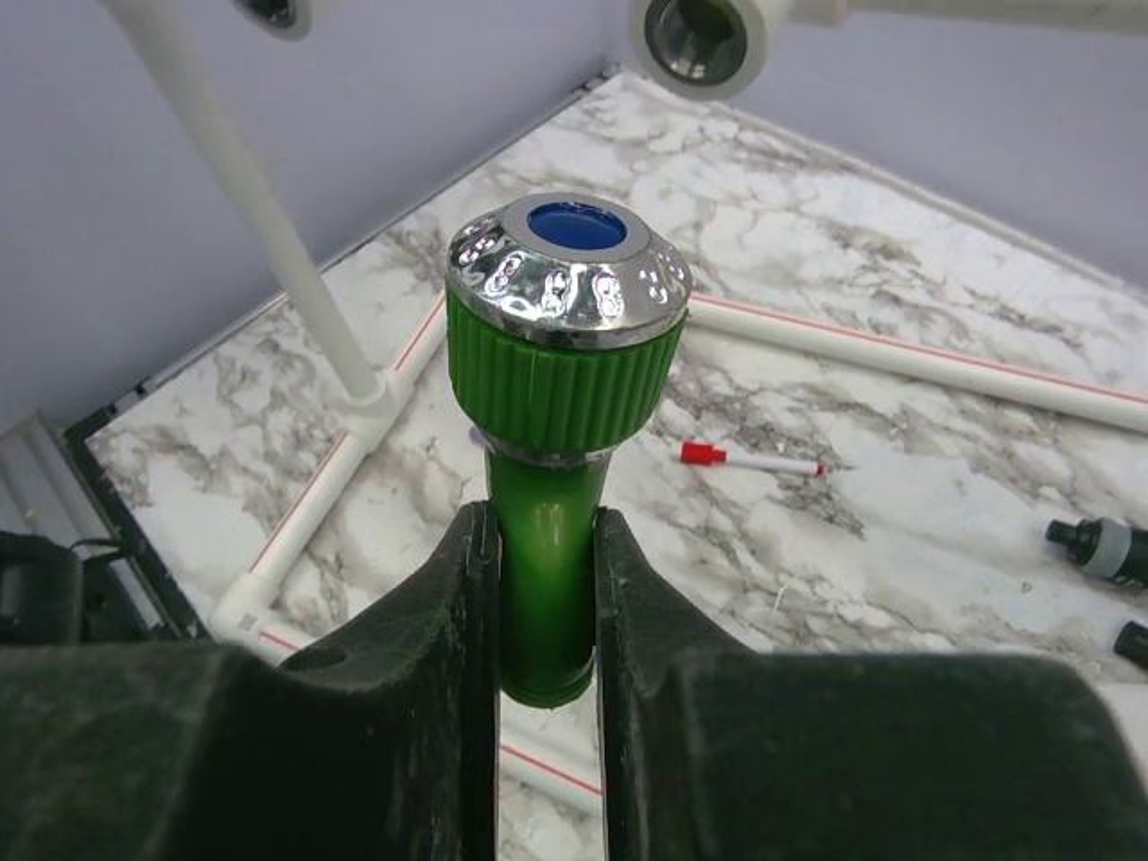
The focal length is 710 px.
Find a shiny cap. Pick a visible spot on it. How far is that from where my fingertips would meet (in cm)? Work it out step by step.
Where the fingertips would meet: pixel (551, 528), depth ≈ 14.9 cm
Shiny cap: pixel (564, 269), depth ≈ 9.8 cm
Ahead = object depth - fingertip depth = 9.8 - 14.9 = -5.1 cm
Right of the fingertips ≈ 0.4 cm
Down from the fingertips ≈ -4.2 cm
Total distance = √(ahead² + right² + down²) = √((-5.1)² + 0.4² + (-4.2)²) = 6.6 cm
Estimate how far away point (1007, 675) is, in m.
0.033
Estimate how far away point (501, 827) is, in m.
0.420
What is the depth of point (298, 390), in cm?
63.0
